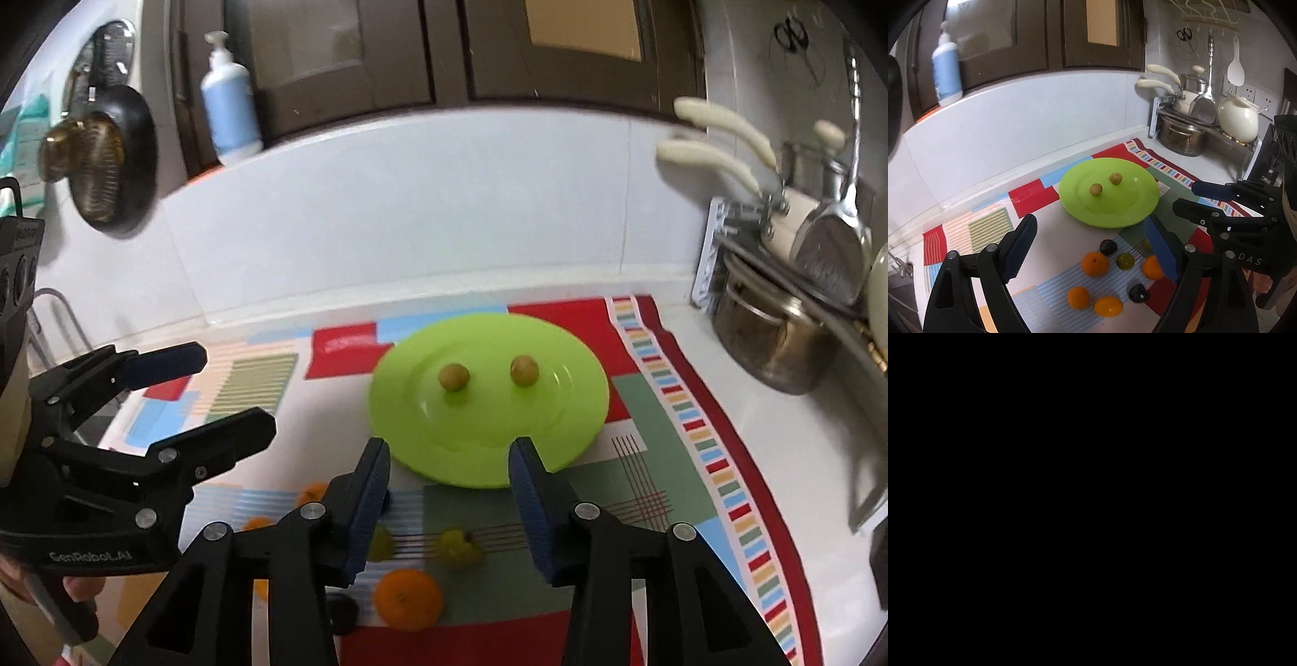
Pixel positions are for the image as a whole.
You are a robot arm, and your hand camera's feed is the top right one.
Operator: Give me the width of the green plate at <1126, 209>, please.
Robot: 8.5 inches
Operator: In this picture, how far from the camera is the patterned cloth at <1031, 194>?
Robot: 13.3 inches
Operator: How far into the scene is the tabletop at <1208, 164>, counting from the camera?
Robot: 17.1 inches
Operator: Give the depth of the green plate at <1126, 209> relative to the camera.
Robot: 11.9 inches
